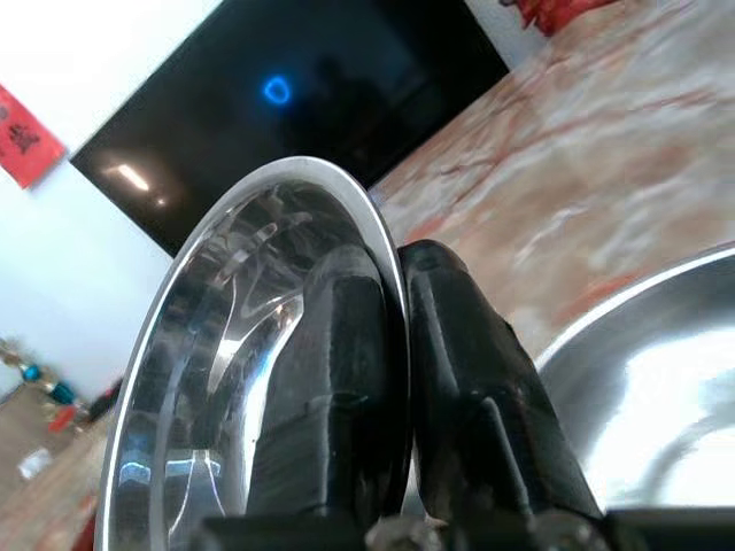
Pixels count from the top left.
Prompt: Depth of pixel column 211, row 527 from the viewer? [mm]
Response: It's 57 mm away.

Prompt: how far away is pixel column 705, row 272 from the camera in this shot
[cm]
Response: That's 17.7 cm.

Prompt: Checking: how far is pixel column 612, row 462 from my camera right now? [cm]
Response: Looks like 17.7 cm.

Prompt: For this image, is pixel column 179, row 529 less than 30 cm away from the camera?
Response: Yes.

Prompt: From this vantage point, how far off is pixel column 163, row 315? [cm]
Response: 18.0 cm.

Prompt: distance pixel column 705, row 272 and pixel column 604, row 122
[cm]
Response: Around 30.8 cm.

